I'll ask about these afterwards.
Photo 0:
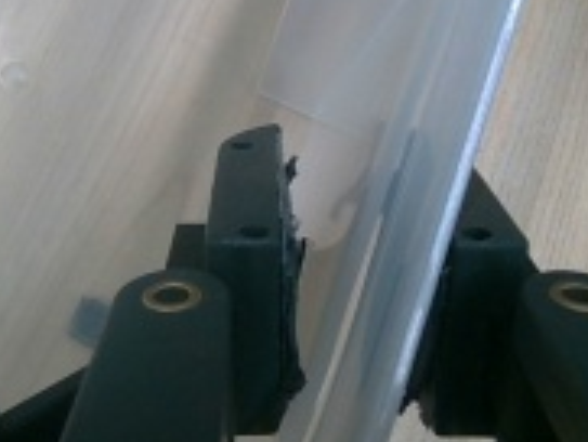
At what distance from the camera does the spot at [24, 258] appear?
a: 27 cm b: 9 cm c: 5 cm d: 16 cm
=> d
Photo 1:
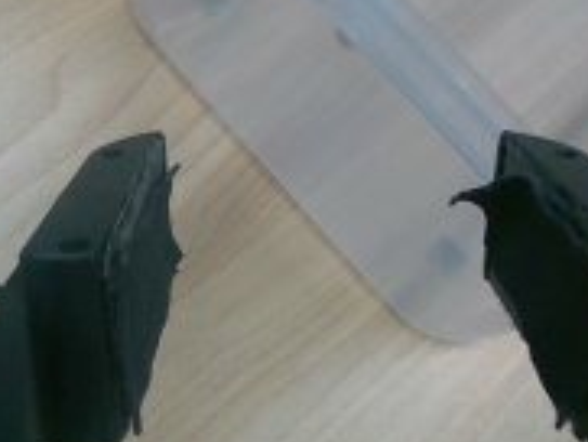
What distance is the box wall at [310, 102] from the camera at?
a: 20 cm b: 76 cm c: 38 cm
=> a
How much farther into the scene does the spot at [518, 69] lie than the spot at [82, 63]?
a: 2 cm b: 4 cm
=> b
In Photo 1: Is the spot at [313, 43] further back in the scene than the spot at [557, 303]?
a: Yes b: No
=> a
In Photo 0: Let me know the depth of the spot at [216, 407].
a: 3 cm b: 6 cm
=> b
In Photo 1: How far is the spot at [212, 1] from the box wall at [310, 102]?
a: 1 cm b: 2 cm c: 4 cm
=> c
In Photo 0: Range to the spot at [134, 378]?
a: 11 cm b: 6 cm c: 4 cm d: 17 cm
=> b
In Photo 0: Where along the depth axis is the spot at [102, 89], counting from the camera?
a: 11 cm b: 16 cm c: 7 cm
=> b
